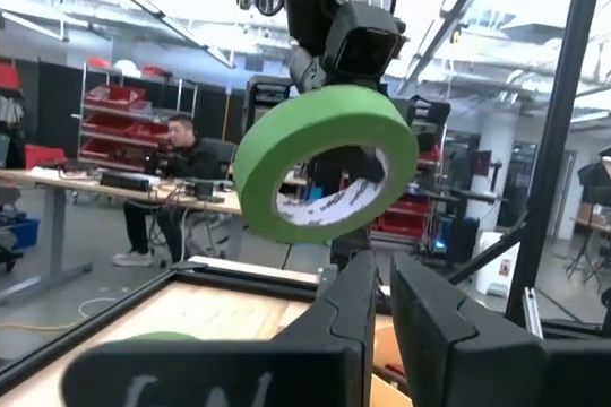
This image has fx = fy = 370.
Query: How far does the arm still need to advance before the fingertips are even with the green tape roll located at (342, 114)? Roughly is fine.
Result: 4 in more.
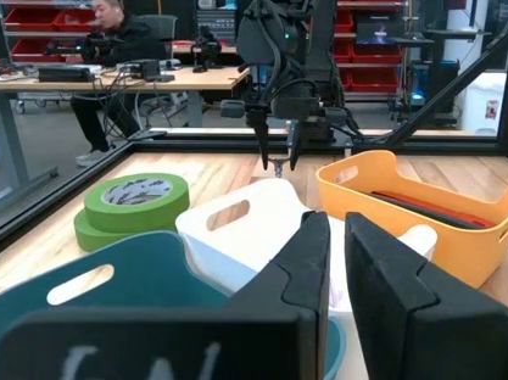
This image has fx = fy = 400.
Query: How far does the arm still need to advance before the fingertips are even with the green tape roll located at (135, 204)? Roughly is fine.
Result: 12 in more.
